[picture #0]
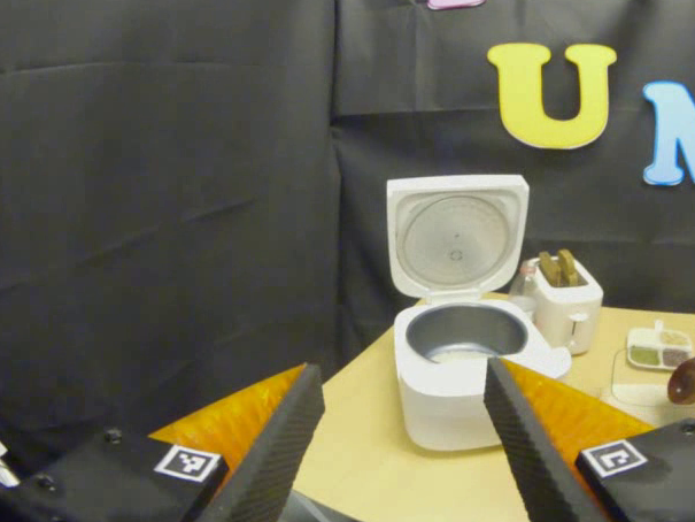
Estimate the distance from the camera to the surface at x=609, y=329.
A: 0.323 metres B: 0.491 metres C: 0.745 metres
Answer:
C
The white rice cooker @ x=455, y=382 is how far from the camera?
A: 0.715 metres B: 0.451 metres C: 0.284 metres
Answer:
B
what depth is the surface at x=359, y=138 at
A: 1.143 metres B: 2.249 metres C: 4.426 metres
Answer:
A
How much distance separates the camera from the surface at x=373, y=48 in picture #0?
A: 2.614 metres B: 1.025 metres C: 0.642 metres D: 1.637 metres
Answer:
B
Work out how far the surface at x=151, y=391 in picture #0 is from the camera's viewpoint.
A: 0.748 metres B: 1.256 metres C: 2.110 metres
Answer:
A
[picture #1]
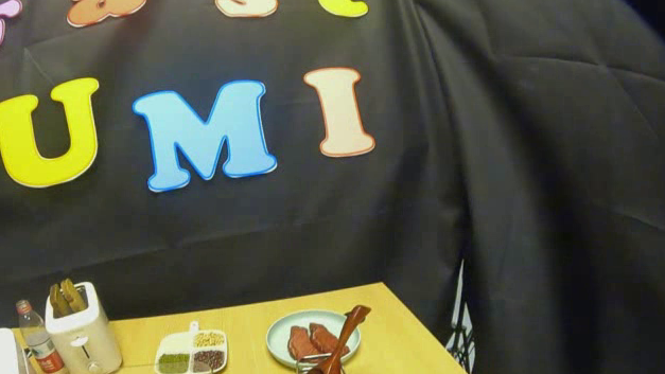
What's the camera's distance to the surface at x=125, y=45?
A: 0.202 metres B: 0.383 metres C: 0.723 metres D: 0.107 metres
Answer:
C
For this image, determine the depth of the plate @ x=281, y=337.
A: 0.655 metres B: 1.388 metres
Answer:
A
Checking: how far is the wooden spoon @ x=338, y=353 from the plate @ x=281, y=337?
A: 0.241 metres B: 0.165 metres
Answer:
A
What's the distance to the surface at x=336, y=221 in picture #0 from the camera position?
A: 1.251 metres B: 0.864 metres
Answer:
A
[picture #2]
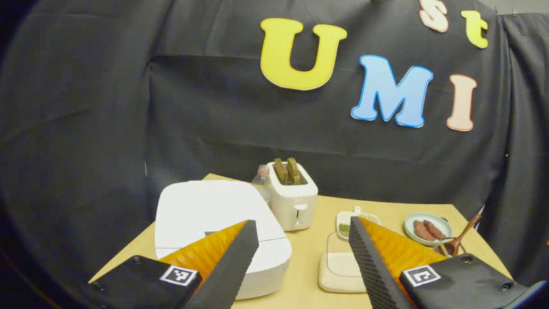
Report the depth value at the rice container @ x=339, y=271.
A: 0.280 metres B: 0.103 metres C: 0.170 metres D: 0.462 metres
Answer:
D
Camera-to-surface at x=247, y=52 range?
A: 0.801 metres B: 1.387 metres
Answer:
A
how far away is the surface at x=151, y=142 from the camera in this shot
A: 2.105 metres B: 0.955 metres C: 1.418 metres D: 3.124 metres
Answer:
B
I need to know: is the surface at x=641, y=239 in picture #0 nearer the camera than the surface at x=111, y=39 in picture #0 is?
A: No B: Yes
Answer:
A
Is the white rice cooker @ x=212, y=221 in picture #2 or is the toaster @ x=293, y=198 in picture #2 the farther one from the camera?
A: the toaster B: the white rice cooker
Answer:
A
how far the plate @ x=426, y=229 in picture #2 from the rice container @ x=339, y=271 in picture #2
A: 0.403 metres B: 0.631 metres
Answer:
A
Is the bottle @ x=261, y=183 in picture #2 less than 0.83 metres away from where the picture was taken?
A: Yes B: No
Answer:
A
